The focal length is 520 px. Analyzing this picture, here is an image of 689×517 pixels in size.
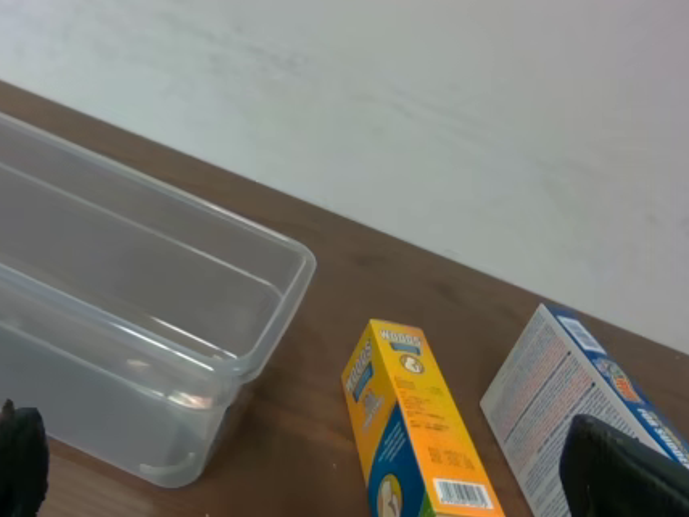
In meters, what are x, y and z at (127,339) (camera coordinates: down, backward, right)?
(0.033, -0.206, -0.088)

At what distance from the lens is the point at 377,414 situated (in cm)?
31.2

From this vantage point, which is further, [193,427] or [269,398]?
[269,398]

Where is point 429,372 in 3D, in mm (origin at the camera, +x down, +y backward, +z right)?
(70, -326, 51)

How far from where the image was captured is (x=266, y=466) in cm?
29.2

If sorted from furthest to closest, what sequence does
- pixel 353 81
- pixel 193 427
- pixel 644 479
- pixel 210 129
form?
pixel 210 129
pixel 353 81
pixel 193 427
pixel 644 479

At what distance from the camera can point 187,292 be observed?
1.120 ft

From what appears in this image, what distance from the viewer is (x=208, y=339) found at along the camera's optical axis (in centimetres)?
35.4

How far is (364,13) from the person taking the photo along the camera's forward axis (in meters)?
0.52

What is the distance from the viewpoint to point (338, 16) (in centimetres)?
52.4

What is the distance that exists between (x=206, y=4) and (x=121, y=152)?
0.18 meters

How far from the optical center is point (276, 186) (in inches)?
24.16

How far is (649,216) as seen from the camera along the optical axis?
22.64 inches

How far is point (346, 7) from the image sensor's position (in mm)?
520

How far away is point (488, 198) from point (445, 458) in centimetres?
37.7

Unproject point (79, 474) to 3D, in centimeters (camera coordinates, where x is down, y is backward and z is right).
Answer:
(10.6, -24.5, -13.0)

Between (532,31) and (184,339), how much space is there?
1.400 ft

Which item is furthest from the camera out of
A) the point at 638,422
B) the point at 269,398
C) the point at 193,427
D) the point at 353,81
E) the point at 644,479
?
the point at 353,81

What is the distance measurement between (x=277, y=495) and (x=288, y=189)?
396 millimetres

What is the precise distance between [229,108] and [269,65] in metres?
0.07

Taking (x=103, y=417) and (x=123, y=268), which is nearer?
(x=103, y=417)

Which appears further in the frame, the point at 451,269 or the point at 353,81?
the point at 451,269

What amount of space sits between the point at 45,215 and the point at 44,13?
36.4 cm
